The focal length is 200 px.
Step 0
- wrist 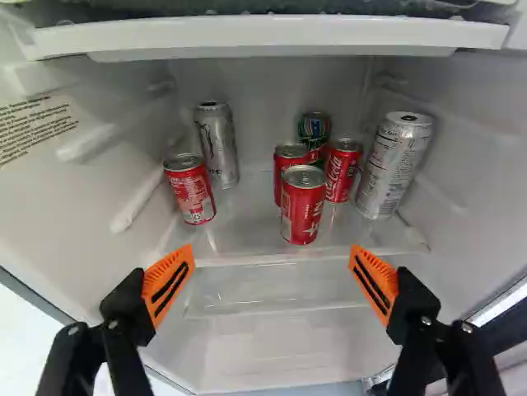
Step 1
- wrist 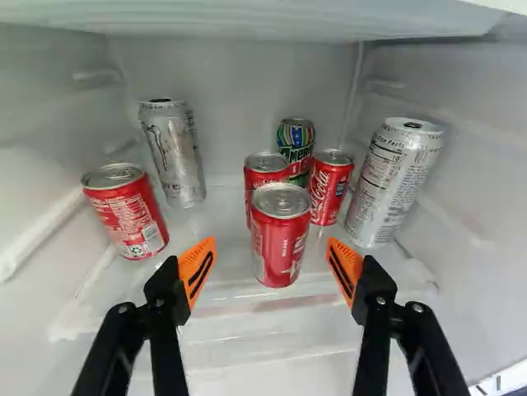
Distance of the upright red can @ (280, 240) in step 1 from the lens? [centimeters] 17.2 centimetres
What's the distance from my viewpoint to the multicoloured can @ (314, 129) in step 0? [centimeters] 37.8 centimetres
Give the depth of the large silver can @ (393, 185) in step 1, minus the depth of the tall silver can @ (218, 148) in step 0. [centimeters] -13.6 centimetres
